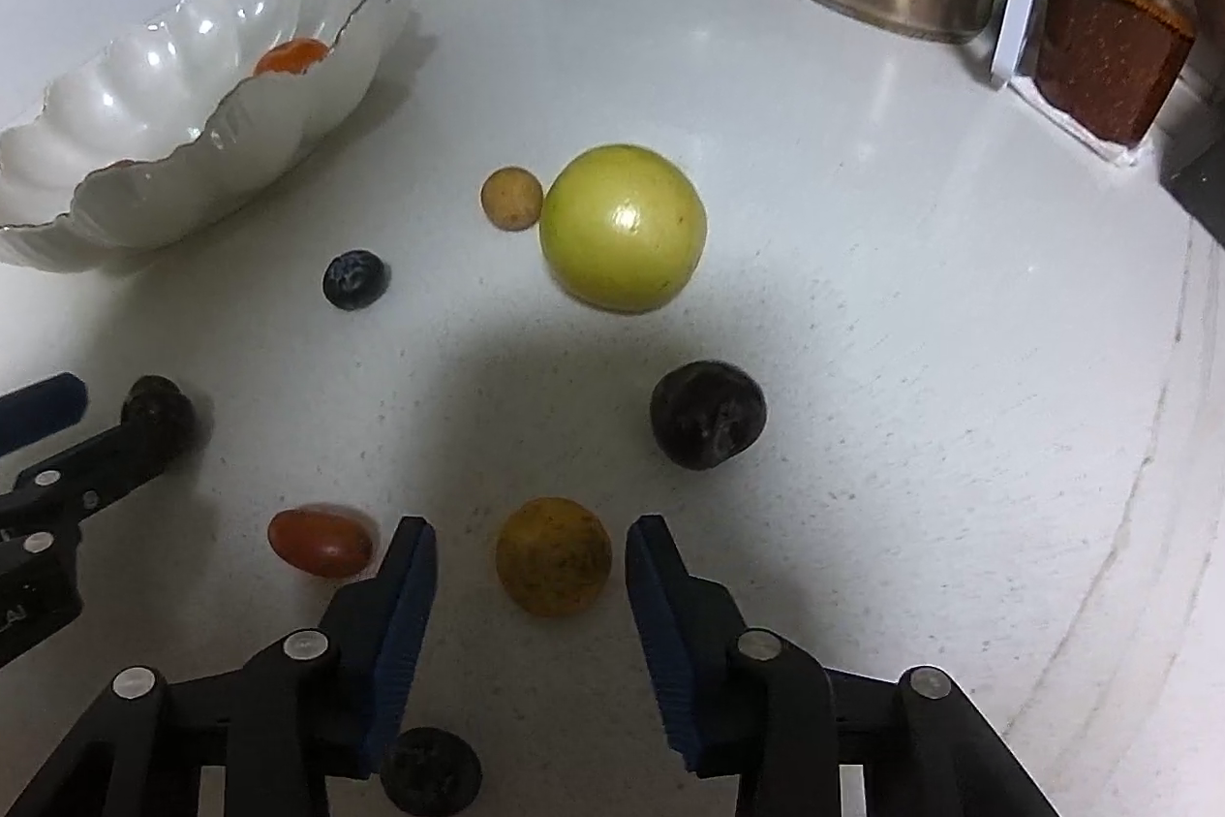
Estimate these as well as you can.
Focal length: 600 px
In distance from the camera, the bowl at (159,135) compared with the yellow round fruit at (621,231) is farther.
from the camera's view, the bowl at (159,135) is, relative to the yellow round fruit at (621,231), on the left.
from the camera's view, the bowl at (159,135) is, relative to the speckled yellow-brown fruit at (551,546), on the left.
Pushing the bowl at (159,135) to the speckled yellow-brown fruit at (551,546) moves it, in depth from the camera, closer
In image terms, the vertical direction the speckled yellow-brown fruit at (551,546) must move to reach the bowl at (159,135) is up.
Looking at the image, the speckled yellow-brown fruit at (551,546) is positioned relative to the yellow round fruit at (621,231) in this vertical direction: down.
